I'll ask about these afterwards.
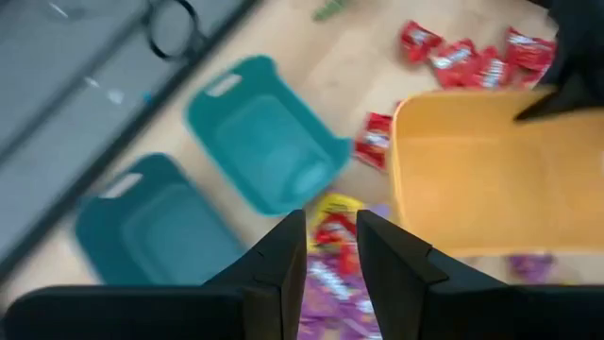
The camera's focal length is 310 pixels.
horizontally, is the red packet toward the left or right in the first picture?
right

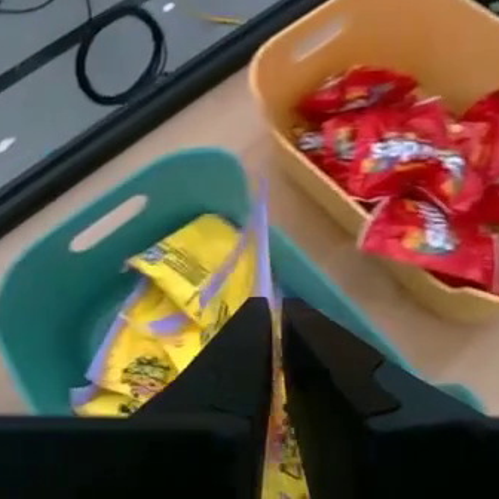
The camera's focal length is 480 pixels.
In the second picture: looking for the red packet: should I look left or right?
right

